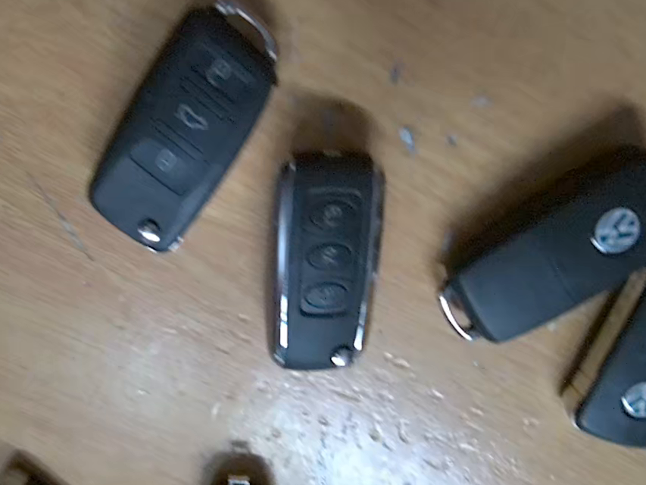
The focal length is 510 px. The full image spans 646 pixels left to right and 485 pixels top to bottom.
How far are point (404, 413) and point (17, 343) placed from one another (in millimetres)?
147

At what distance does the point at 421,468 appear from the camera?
0.200m

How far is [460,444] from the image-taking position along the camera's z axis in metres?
0.198

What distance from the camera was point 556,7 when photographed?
0.163 meters

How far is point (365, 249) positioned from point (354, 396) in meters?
0.060

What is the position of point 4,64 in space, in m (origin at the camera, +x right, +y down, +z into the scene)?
(-0.099, -0.052, 0.151)

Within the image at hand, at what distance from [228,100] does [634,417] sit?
16.2 centimetres

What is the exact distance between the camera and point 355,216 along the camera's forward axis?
0.155 m

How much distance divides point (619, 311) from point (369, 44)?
11.3cm

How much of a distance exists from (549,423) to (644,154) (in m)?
0.093

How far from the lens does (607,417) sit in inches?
7.13

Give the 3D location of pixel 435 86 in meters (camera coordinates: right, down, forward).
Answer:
(0.032, -0.042, 0.166)

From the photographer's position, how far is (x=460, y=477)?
0.663ft

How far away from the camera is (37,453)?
185 millimetres

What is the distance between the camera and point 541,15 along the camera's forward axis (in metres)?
0.163

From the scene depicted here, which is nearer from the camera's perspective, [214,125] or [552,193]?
[214,125]

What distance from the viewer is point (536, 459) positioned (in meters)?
0.202

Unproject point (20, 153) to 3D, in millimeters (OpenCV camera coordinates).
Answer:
(-99, -27, 158)

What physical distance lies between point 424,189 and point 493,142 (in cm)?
2.3

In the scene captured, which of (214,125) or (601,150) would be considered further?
(601,150)
